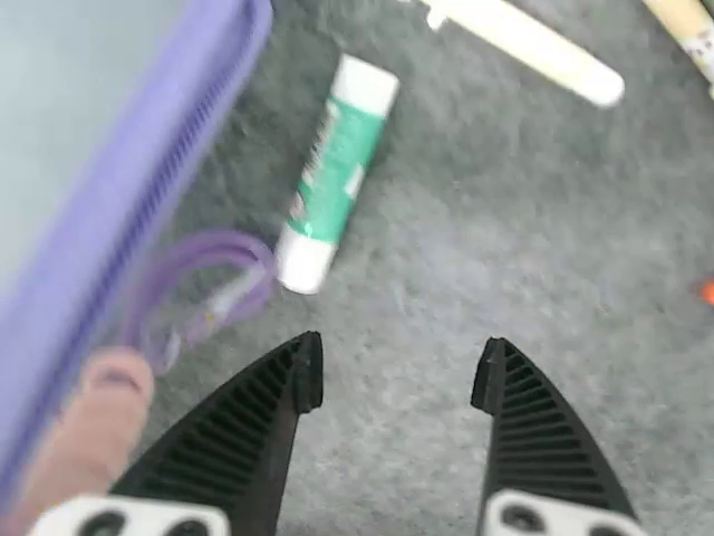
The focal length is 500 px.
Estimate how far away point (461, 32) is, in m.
0.170
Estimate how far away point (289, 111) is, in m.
0.181
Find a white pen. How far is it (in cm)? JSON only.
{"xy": [524, 45], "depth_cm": 16.3}
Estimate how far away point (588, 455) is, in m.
0.088
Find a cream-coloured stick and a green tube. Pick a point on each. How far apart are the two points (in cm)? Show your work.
Cream-coloured stick: at (692, 28), depth ≈ 16.2 cm
Green tube: at (335, 173), depth ≈ 17.0 cm
Difference in the image plane ≈ 12.4 cm
Depth difference = 17.0 - 16.2 = 0.8 cm
Straight-line distance = sqrt(difference in the image plane^2 + depth difference^2) = sqrt(12.4^2 + 0.8^2) = 12.4 cm
